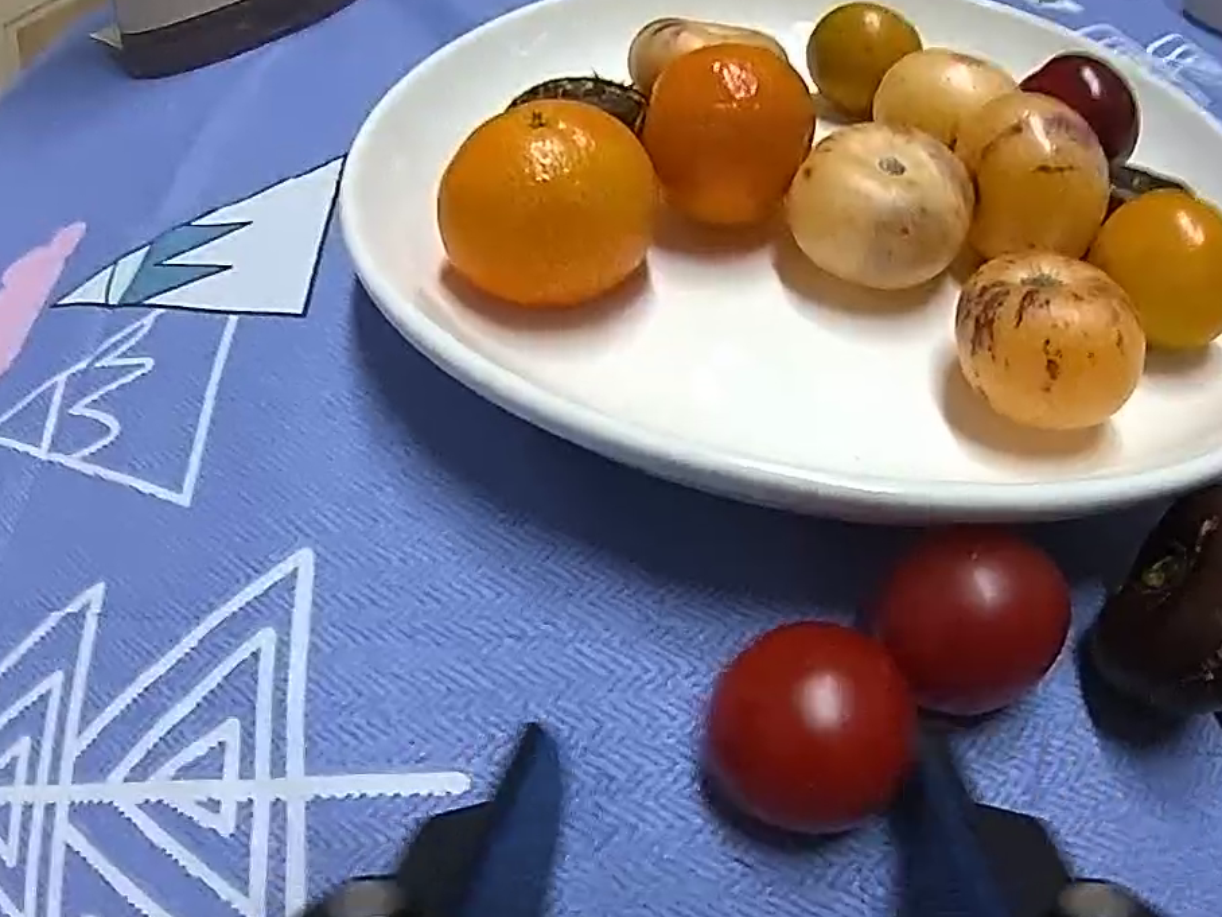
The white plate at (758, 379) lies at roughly 17.1 centimeters from the camera.
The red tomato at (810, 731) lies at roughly 10.7 centimeters from the camera.
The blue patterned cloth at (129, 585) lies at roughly 14.0 centimeters from the camera.
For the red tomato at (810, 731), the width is 2.9 centimeters.
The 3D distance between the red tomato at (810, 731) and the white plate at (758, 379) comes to 8.6 centimeters.
